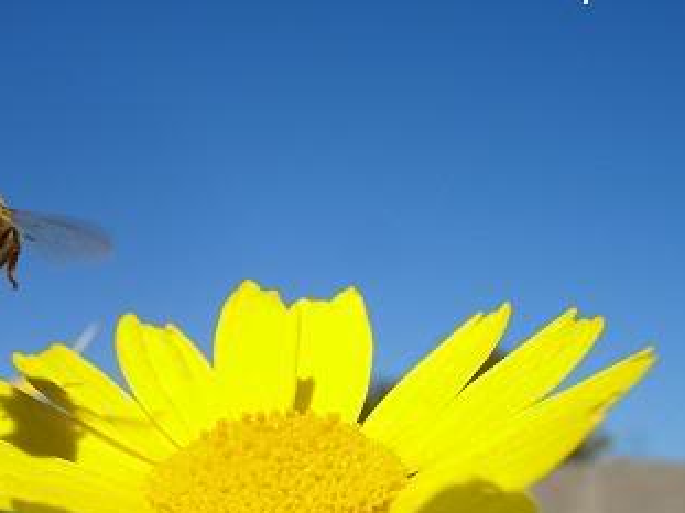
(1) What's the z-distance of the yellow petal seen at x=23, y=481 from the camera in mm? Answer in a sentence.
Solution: The distance from the camera to the yellow petal seen at x=23, y=481 is 100 millimeters.
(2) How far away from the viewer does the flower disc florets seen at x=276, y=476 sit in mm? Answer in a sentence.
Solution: The image puts the flower disc florets seen at x=276, y=476 at a depth of 105 millimeters.
